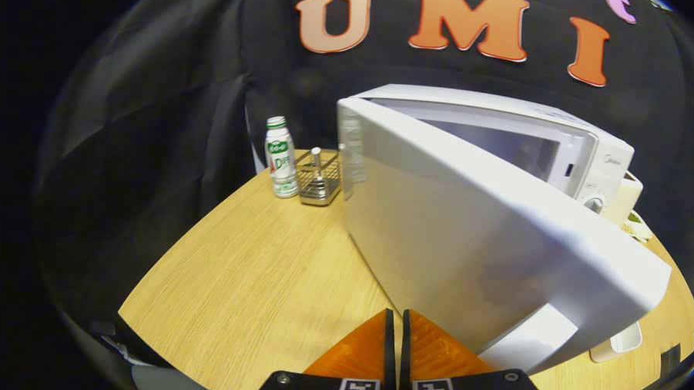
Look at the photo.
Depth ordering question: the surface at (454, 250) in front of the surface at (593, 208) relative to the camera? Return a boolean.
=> True
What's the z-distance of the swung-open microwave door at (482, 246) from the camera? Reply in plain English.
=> It's roughly 11.4 centimetres from the lens.
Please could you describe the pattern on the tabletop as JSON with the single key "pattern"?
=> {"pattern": "wood grain"}
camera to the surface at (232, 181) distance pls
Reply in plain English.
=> Around 94.3 centimetres.
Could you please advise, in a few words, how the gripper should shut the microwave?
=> Push the door gently closed.
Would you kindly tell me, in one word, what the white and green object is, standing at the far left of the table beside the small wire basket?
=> Bottle
